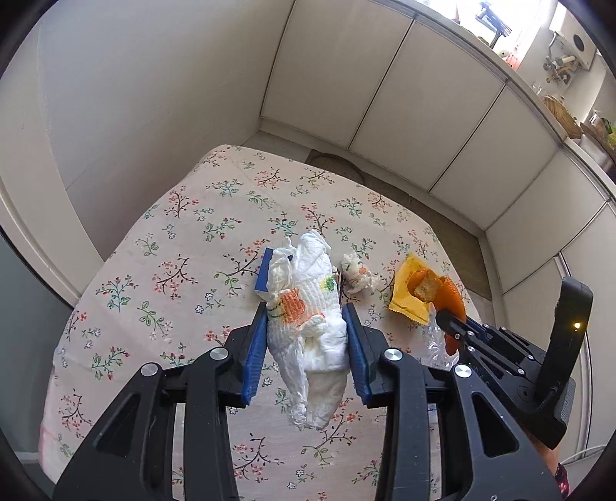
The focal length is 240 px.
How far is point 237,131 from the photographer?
2.485 feet

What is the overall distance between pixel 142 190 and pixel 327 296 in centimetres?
49.7

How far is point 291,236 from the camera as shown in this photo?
0.32 metres

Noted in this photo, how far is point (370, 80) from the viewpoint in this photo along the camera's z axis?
0.66m

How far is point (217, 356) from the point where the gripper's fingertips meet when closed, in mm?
66

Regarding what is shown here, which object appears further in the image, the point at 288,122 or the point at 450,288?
the point at 288,122

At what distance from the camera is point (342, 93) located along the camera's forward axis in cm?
72.8

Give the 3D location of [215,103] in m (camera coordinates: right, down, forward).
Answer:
(-0.251, -0.404, 0.521)

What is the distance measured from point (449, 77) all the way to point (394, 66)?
202 millimetres

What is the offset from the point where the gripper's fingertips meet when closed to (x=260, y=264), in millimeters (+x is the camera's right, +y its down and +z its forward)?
(-57, -20, 154)

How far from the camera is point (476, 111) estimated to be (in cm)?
59.6

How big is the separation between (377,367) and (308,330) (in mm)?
33

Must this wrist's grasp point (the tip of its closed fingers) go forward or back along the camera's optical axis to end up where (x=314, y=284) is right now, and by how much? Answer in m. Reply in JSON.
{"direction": "back", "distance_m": 0.025}

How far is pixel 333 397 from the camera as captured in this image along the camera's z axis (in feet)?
0.28

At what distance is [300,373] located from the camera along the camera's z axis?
0.282 feet

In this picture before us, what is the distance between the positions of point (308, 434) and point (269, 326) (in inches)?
6.92

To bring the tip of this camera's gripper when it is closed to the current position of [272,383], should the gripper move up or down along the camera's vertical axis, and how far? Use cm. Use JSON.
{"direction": "down", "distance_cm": 9.8}

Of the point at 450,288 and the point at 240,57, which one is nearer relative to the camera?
the point at 450,288

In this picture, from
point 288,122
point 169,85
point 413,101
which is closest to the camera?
point 169,85

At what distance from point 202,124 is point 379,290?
1.914 feet

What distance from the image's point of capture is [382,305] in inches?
12.12

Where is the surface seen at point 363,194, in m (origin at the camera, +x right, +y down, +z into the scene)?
(0.102, -0.106, 0.418)

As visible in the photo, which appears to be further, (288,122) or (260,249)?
(288,122)

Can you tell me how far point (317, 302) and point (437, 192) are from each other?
1.04 m

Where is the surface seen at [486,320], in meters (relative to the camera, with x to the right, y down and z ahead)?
(0.727, 0.277, 0.739)

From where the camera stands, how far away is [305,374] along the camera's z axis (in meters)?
0.09

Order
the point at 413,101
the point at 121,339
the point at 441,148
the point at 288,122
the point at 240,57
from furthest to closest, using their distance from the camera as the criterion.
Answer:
the point at 288,122 > the point at 441,148 > the point at 413,101 > the point at 240,57 > the point at 121,339
